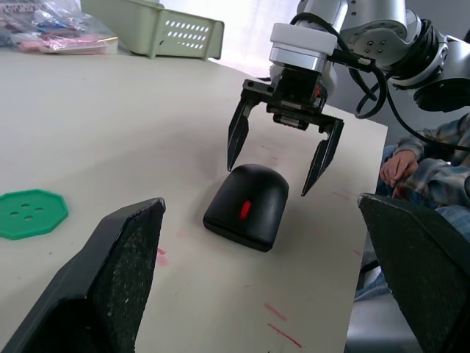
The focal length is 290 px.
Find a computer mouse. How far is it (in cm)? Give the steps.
Pixel: (245, 211)
Edge pixels: (219, 190), (281, 217)
Size in the image = sqrt((281 - 219)^2 + (217 - 190)^2) = 68 px
True size ≈ 5.8 cm
Distance from the camera = focal length * true size / size in the image = 290 * 5.8 / 68 = 24.7 cm
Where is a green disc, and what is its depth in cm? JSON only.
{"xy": [30, 212], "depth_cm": 19.7}
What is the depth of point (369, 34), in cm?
27.1
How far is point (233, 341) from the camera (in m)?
0.16
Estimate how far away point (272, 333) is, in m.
0.17
